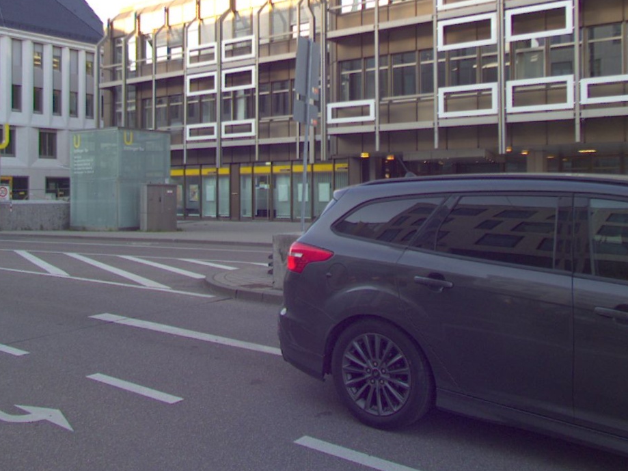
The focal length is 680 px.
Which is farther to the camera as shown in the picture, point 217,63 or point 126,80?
point 126,80

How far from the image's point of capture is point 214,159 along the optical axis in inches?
1454

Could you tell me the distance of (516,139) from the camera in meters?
25.6

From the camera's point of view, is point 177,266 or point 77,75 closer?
point 177,266

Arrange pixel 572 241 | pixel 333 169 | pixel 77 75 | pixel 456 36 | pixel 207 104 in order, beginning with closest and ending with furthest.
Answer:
pixel 572 241 < pixel 456 36 < pixel 333 169 < pixel 207 104 < pixel 77 75

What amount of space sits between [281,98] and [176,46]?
264 inches

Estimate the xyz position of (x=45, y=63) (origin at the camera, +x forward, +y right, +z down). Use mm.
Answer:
(48486, -20000, -12403)

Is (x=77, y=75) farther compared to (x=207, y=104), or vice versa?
(x=77, y=75)

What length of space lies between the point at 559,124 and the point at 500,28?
153 inches

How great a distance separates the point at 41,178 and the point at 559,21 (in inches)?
1480

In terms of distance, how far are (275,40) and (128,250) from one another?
764 inches

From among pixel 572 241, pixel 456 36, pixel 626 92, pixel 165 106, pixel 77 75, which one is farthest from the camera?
pixel 77 75

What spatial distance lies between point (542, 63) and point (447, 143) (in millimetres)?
5314

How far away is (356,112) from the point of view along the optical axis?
95.4 ft

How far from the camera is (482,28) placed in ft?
85.2

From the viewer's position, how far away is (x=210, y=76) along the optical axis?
35.4 meters

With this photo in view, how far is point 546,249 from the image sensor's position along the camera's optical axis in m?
3.53

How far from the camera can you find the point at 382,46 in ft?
92.9

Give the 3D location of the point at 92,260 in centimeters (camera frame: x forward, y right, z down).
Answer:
(1448, -480, 54)

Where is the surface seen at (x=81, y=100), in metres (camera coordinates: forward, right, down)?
(51.01, -18.06, -10.18)

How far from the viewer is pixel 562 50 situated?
27901 millimetres

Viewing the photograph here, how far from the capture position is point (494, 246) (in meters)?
3.66

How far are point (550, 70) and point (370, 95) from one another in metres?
9.18
